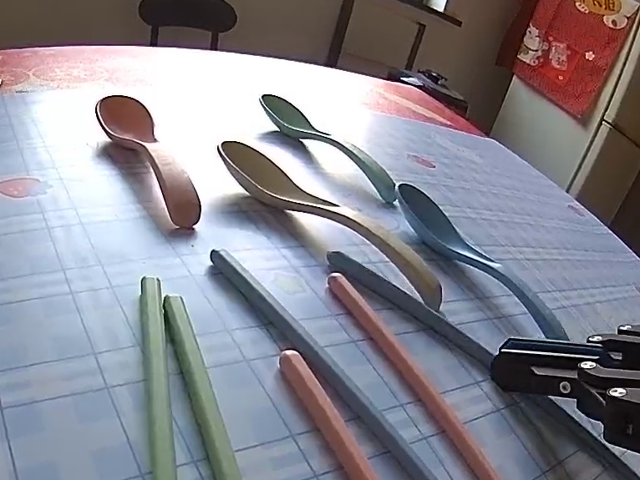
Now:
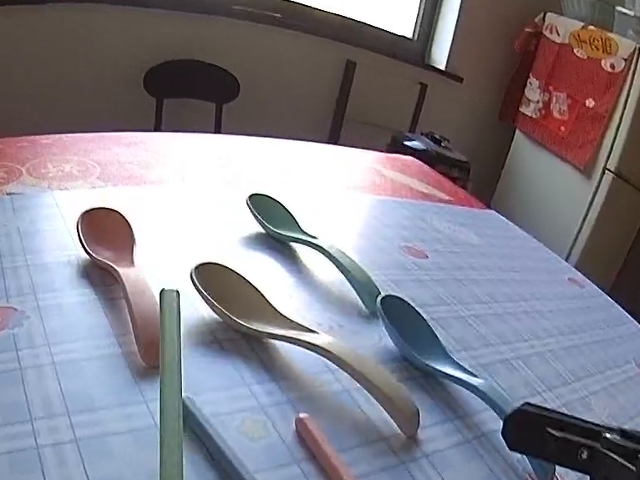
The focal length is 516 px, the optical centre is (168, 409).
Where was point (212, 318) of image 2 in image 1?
[236, 192]
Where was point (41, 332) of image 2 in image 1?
[66, 198]
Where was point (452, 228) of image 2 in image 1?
[455, 147]
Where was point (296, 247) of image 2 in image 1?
[309, 144]
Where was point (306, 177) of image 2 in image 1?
[312, 89]
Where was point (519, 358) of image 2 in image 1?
[527, 260]
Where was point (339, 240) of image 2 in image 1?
[352, 140]
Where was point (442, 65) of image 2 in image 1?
[440, 8]
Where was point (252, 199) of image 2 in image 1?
[265, 98]
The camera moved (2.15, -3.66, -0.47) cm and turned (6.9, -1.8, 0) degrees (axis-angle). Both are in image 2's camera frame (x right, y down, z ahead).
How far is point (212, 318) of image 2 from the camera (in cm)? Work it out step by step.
Same point in image 1: (236, 192)
Lens distortion: too large to triangulate
Depth by eye ≈ 28.3 cm
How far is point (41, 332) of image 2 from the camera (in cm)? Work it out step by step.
Same point in image 1: (66, 198)
Lens distortion: too large to triangulate
Depth by eye ≈ 25.8 cm
